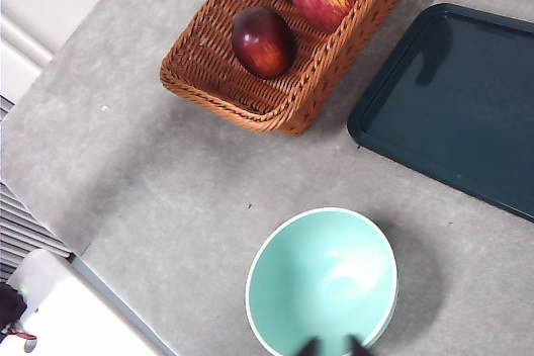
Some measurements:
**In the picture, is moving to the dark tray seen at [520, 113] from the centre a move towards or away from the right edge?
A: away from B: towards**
B

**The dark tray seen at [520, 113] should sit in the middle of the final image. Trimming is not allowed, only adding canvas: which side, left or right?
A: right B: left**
A

